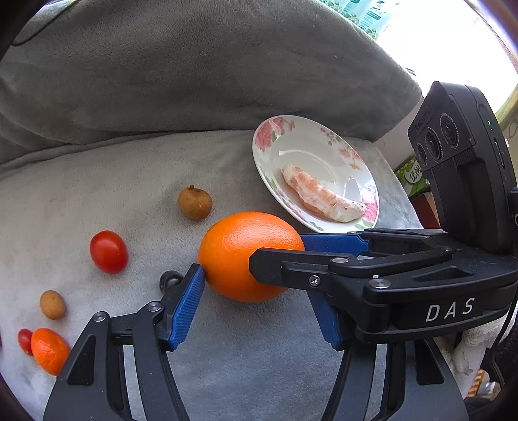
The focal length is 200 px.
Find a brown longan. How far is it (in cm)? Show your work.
Pixel: (195, 203)
Edges: (181, 190), (208, 215)
Span in pixels = √((208 - 181)² + (215 - 190)²) = 37 px
Actual span ≈ 3.1 cm
Depth = focal length · actual span / span in pixels = 200 · 3.1 / 37 = 16.8 cm
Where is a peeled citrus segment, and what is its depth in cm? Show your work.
Pixel: (324, 198)
Edges: (311, 211), (325, 187)
Span in pixels = √((325 - 311)² + (211 - 187)²) = 28 px
Actual span ≈ 2.9 cm
Depth = focal length · actual span / span in pixels = 200 · 2.9 / 28 = 20.7 cm
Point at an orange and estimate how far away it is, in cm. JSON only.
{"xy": [240, 253], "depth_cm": 11.3}
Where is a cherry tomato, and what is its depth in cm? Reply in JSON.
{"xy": [109, 252], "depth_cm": 11.2}
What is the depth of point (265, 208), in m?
0.202
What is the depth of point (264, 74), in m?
0.178
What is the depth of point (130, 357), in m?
0.100
